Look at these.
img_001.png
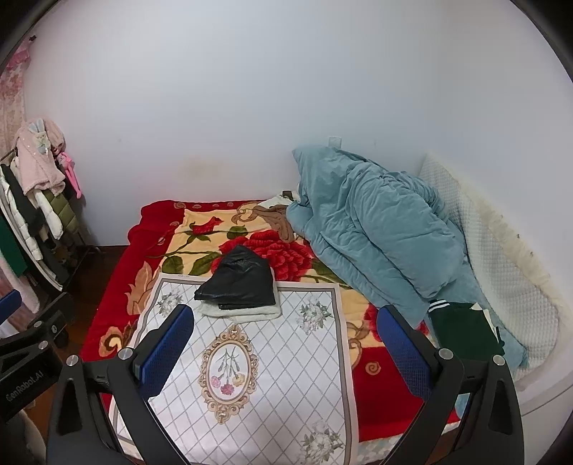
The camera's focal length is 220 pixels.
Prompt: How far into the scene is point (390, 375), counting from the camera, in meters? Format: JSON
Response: {"result_m": 0.63}

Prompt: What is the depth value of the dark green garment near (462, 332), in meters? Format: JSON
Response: {"result_m": 0.64}

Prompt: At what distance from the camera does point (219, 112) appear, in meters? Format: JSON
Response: {"result_m": 1.07}

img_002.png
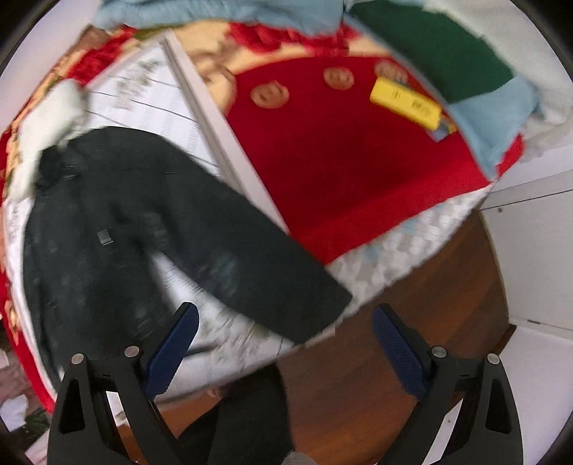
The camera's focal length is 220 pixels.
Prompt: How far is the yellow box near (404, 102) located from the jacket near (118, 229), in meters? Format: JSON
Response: {"result_m": 0.50}

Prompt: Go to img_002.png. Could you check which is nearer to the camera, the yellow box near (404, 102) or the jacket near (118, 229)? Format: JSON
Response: {"result": "jacket"}

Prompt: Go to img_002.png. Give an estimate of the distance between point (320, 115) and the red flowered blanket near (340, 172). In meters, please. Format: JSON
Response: {"result_m": 0.10}

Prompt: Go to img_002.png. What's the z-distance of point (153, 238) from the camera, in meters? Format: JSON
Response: {"result_m": 0.24}

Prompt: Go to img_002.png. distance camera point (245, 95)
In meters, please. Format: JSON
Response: {"result_m": 0.28}

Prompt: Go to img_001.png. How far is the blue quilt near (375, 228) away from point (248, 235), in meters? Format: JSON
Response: {"result_m": 0.67}

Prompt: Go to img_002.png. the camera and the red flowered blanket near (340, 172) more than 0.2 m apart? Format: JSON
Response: {"result": true}

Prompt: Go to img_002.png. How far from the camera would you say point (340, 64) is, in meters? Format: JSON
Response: {"result_m": 0.29}

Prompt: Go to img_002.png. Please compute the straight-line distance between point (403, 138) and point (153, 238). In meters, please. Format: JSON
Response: {"result_m": 0.39}

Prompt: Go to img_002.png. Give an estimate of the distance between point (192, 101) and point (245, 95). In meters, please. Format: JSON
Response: {"result_m": 0.09}

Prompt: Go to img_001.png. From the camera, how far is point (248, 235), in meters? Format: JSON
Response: {"result_m": 1.20}

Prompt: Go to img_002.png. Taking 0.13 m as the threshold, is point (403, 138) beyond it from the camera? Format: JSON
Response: {"result": true}

